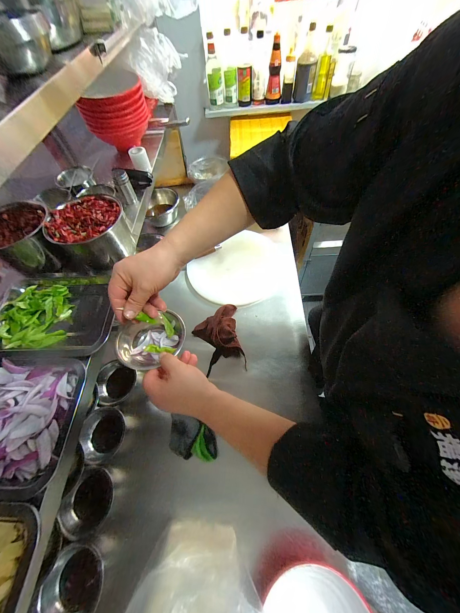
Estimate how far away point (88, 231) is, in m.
0.45
